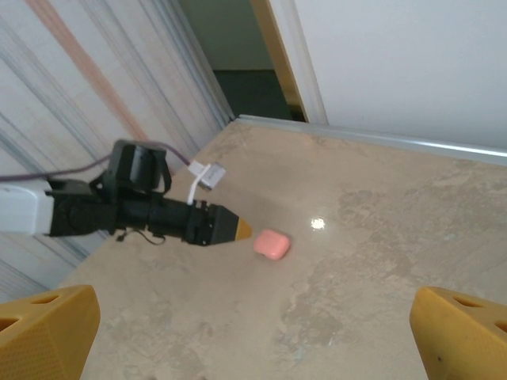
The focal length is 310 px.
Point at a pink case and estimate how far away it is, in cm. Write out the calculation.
Pixel: (272, 245)
Edges: (266, 256), (277, 232)
Apparent span = sqrt((277 - 266)^2 + (256 - 232)^2) = 26 px
Actual span: about 4.4 cm
Depth = focal length * actual span / apparent span = 310 * 4.4 / 26 = 52.5 cm
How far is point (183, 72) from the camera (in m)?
0.841
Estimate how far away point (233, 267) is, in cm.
53.5
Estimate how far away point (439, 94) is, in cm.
56.7
